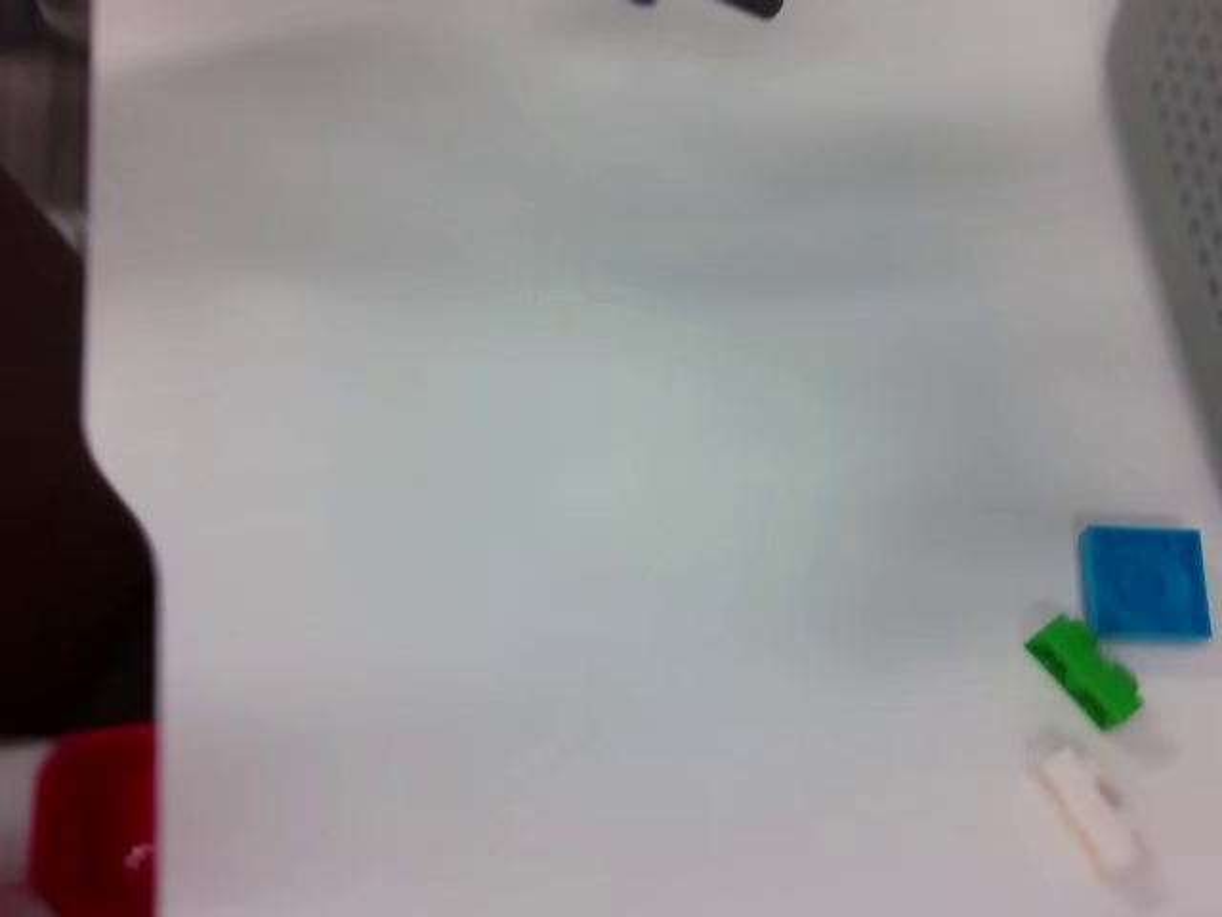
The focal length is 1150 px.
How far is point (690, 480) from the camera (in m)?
0.359
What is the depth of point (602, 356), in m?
0.377
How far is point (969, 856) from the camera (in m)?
0.316
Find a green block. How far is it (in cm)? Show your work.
Pixel: (1100, 686)
Edge pixels: (1066, 689), (1103, 656)
Apparent span = √((1103 − 1066)² + (689 − 656)²) = 50 px
Actual span ≈ 1.4 cm
Distance = focal length × actual span ÷ apparent span = 1150 × 1.4 ÷ 50 = 32.2 cm
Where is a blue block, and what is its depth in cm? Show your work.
Pixel: (1142, 574)
Edge pixels: (1145, 528), (1145, 639)
Apparent span = 639 − 528 = 111 px
Actual span ≈ 3.3 cm
Distance = focal length × actual span ÷ apparent span = 1150 × 3.3 ÷ 111 = 34.2 cm
